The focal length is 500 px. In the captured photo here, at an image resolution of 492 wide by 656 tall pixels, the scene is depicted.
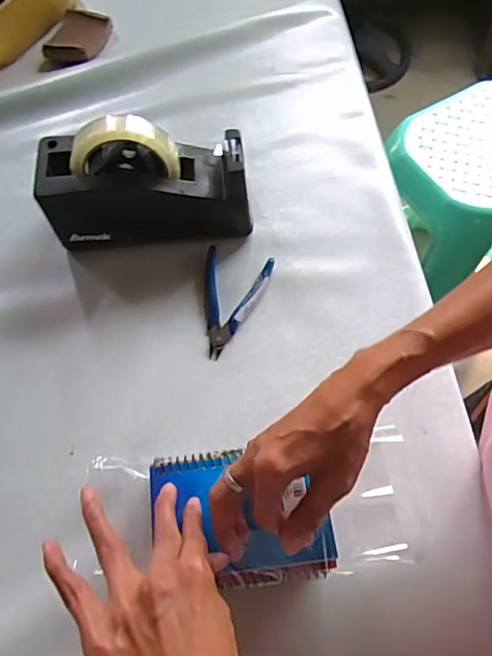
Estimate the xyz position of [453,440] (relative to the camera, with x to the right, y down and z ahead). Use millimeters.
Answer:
(184, 100, 446)

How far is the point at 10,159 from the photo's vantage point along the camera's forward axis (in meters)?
0.599

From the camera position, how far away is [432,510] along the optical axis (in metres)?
0.425

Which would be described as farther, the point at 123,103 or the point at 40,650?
the point at 123,103

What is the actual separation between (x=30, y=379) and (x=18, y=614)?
19.5cm

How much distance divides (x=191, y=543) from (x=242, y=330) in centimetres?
21.8

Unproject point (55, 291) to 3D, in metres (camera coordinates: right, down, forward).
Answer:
(-0.196, -0.038, 0.517)

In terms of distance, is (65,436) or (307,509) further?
(65,436)

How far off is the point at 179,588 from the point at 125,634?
35 millimetres

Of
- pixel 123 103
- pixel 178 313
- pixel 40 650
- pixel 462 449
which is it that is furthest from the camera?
pixel 123 103

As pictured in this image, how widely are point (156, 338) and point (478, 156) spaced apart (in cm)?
72.1

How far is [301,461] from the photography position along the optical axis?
11.97 inches

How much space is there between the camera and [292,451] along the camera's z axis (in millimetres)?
307

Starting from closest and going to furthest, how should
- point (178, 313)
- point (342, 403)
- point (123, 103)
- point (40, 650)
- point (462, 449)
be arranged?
point (342, 403) < point (40, 650) < point (462, 449) < point (178, 313) < point (123, 103)

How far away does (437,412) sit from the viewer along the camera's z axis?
17.99 inches

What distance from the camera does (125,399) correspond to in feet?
1.537

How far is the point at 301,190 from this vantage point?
22.45 inches

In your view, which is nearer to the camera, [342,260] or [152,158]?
[152,158]

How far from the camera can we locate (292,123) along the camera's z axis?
62.3 cm

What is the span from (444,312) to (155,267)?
0.309m

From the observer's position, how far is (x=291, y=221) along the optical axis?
553 mm

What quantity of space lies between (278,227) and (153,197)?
0.144 meters

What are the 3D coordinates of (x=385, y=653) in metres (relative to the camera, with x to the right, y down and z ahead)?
(0.108, 0.253, 0.390)
